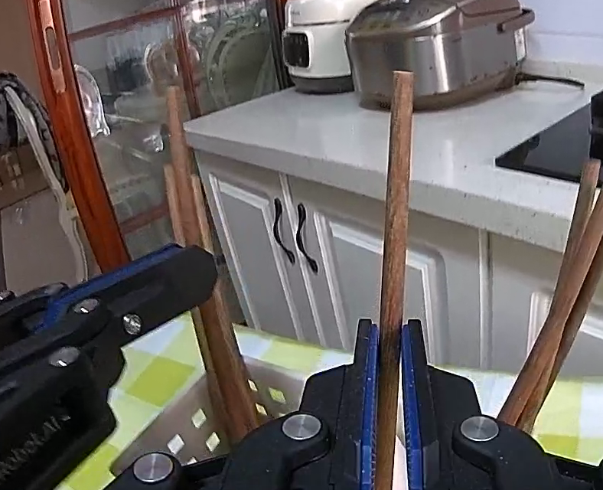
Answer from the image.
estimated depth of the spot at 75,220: 2.097 metres
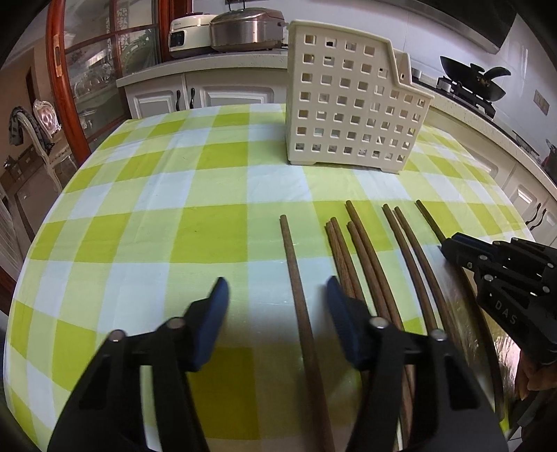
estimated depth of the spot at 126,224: 0.161 metres
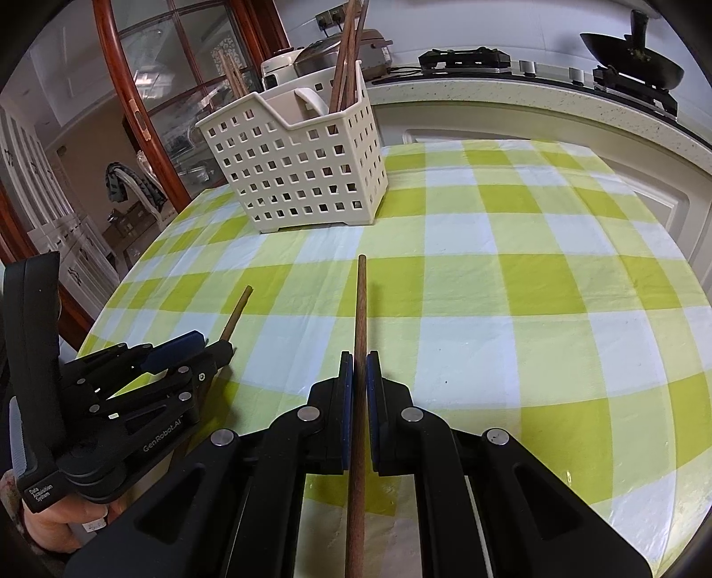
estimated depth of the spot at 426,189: 0.271 metres
